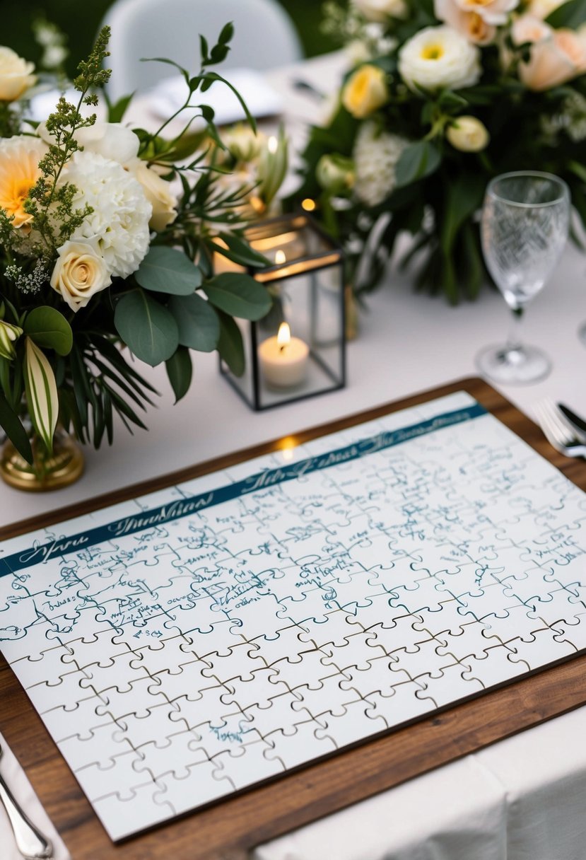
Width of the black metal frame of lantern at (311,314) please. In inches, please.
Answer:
Something like 3.5 inches.
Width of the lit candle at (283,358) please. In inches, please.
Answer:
Something like 1.6 inches.
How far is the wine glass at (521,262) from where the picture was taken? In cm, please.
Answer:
Around 122.0 centimeters.
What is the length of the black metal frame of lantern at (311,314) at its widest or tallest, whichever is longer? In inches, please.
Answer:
Approximately 6.2 inches.
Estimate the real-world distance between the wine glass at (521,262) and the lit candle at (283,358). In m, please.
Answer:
It comes to 0.211 meters.
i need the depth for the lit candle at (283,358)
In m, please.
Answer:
That's 1.220 meters.
